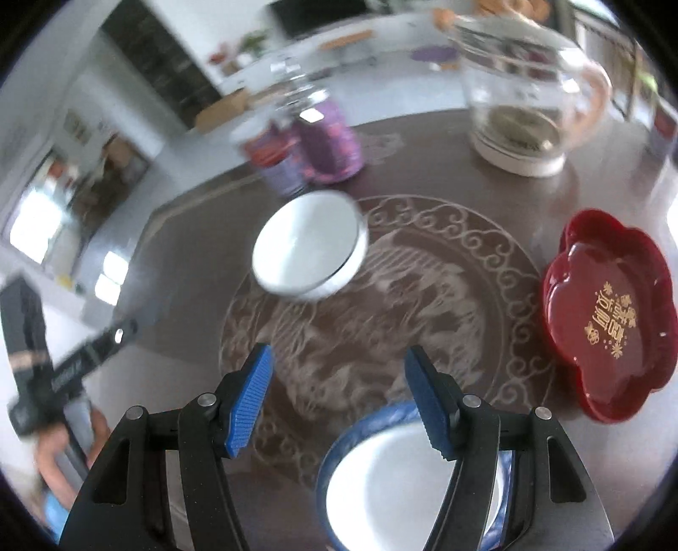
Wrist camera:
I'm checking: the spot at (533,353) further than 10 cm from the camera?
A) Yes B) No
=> A
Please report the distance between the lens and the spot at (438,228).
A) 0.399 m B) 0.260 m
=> B
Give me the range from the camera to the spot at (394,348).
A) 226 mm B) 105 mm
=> A
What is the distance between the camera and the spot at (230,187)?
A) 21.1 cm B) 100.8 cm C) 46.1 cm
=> C
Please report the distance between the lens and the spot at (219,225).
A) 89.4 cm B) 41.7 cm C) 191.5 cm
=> B
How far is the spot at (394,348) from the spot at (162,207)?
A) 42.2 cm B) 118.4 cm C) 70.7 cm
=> C
